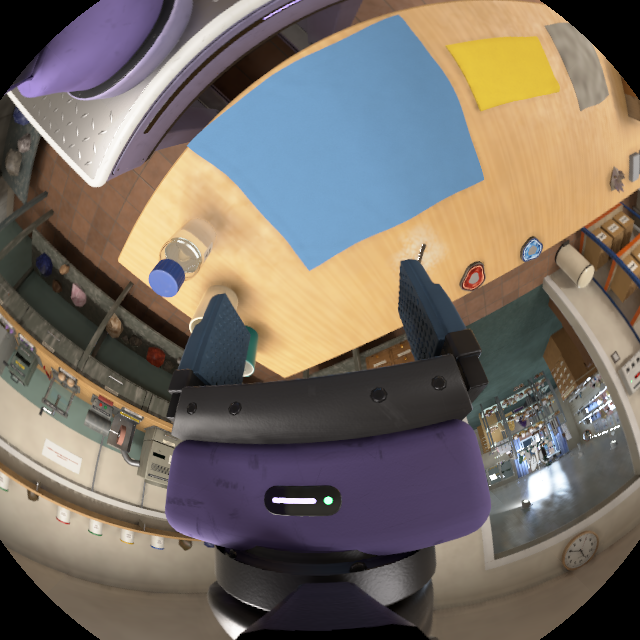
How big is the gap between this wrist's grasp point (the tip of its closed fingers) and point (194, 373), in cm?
7.4

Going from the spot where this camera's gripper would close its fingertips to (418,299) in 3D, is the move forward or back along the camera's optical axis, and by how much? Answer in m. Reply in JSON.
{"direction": "back", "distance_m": 0.037}

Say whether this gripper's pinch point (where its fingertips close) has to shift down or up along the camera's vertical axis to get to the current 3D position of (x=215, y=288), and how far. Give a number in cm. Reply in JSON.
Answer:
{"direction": "up", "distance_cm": 5.1}

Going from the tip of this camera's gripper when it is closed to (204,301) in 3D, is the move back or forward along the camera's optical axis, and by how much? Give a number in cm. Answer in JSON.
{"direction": "forward", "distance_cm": 26.7}

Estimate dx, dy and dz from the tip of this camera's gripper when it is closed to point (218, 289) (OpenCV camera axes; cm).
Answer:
(-19.5, -4.9, 29.2)

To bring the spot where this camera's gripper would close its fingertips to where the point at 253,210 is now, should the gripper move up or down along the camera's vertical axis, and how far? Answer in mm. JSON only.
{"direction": "up", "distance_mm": 163}

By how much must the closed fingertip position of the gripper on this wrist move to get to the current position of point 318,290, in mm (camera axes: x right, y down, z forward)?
(-1, -48, 329)

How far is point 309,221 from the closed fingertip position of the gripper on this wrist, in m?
0.264

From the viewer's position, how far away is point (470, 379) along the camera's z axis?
63 mm

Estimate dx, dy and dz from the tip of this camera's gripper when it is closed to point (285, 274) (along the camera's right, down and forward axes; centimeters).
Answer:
(-6.2, -7.5, 29.8)

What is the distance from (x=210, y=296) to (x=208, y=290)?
0.086 feet

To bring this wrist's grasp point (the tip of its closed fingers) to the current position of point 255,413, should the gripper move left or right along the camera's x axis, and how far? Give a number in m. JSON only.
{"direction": "left", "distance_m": 0.017}

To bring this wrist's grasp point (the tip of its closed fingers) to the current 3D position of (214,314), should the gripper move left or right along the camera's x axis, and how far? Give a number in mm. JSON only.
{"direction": "left", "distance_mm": 51}

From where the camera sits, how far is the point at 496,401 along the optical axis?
3527mm

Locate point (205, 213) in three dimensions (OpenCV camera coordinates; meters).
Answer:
(-0.189, -0.176, 0.327)

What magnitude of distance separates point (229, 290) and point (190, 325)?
0.105 meters

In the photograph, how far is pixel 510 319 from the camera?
1.898 meters

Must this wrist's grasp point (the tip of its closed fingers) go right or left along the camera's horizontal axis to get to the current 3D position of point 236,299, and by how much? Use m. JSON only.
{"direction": "left", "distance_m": 0.166}

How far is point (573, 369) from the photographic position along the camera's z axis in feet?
5.738

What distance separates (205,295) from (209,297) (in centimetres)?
1.8
